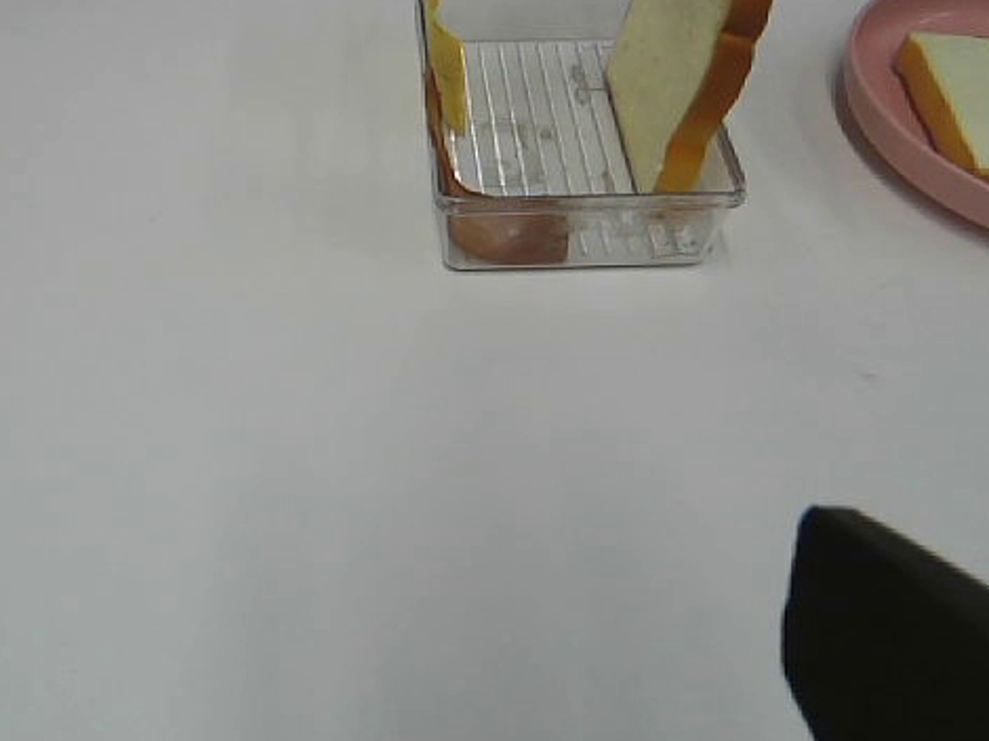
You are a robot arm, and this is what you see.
**Question:** How does the arm need to move the fingertips, in the gripper frame, to reach the bread located at [701, 1]?
a) right: 14.4 cm, up: 3.9 cm, forward: 36.1 cm b) left: 14.4 cm, up: 3.9 cm, forward: 36.1 cm c) left: 14.4 cm, down: 3.9 cm, forward: 36.1 cm d) right: 14.4 cm, down: 3.9 cm, forward: 36.1 cm
**Answer:** a) right: 14.4 cm, up: 3.9 cm, forward: 36.1 cm

